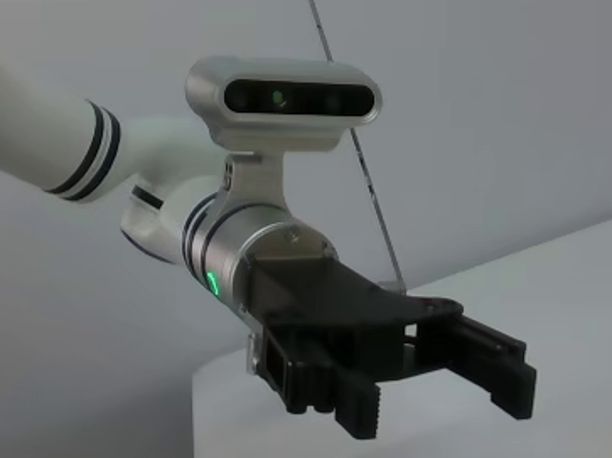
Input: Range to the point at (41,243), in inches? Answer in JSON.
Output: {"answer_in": 35.1}
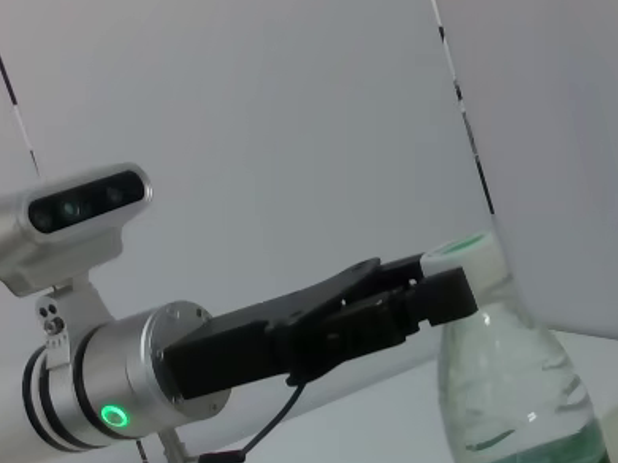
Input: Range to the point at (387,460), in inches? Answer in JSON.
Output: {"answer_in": 28.4}
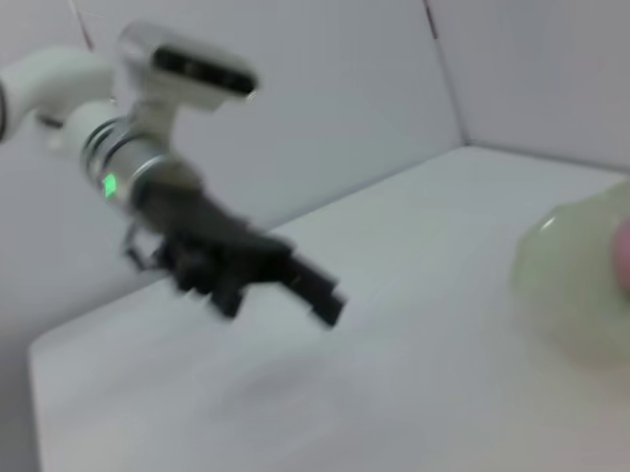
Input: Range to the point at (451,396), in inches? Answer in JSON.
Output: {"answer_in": 21.4}
